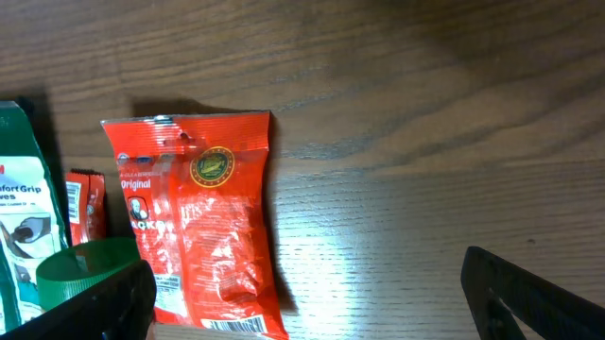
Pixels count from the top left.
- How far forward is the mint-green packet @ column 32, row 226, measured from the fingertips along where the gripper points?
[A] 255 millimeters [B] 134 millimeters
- B
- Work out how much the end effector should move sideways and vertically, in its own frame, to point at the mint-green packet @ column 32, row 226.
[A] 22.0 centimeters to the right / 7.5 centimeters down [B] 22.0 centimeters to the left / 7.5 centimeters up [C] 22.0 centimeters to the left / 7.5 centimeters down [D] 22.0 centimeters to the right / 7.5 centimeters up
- C
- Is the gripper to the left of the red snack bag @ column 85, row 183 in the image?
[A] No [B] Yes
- A
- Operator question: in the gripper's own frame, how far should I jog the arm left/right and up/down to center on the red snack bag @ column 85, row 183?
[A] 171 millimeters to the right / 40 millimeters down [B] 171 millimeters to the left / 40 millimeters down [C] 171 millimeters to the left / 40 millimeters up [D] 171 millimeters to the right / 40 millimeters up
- B
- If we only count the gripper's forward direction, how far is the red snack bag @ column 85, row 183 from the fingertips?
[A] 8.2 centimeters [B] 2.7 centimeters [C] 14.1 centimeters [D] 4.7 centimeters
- C
